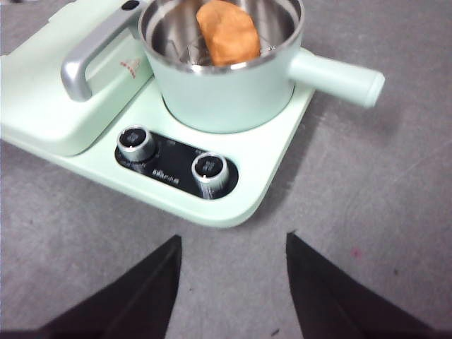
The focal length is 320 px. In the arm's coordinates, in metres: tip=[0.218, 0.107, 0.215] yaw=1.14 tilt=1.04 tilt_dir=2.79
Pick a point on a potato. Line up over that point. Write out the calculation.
Potato: at (227, 32)
Spot straight below the gripper: below the picture
Gap right in the picture ~ -0.010 m
Gap up in the picture ~ 0.229 m
Picture right, in the arm's axes = (cos(yaw), sin(yaw)) = (cos(1.14), sin(1.14)) = (0.418, 0.909)
Picture up, in the arm's axes = (-sin(yaw), cos(yaw)) = (-0.909, 0.418)
Move = gap right * picture right + gap up * picture up = -0.010 * (0.418, 0.909) + 0.229 * (-0.909, 0.418) = (-0.212, 0.087) m
New position = tip + move = (0.218, 0.107) + (-0.212, 0.087) = (0.006, 0.194) m
Distance to move = sqrt((-0.212)**2 + 0.087**2) = 0.229 m
Lined up before moving (within 0.02 m)? 0.229 >= 0.02, so no
